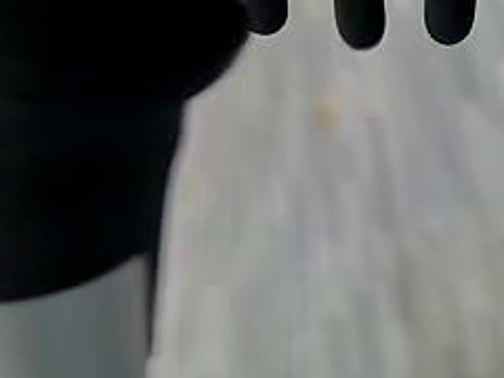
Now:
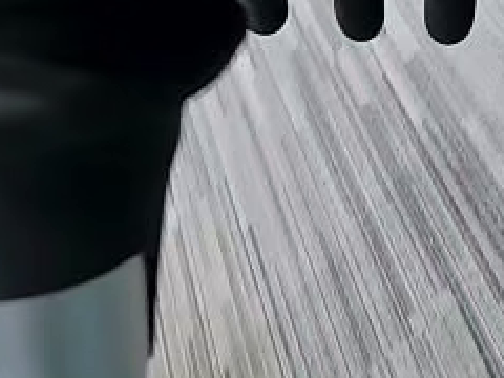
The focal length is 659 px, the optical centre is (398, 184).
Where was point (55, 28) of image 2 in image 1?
on the gripper
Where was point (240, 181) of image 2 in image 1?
[495, 191]
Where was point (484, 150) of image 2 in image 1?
out of view
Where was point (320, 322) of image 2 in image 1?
out of view
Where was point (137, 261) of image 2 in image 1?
on the gripper
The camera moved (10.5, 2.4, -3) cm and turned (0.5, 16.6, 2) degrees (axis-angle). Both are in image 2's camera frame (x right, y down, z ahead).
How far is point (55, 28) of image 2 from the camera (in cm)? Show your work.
Same point in image 1: it moves with the camera, so can't triangulate
Depth ≈ 5.7 cm
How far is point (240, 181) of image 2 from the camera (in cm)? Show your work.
Same point in image 1: (495, 191)
Lens distortion: small
Corrected for the turn = (495, 191) rotated by (-0.5, -16.6, -2) degrees = (303, 197)
Parallax in x = 303 - 240 = 63 px
Pixels from centre = 303 - 398 = -95 px
Depth = (focal length × move right - pixels from centre × move ahead) / parallax = (659 × 10.5 - (-95) × (-3)) / 63 = (6919.5 - 285) / 63 = 6634.5 / 63 = 105.3 cm
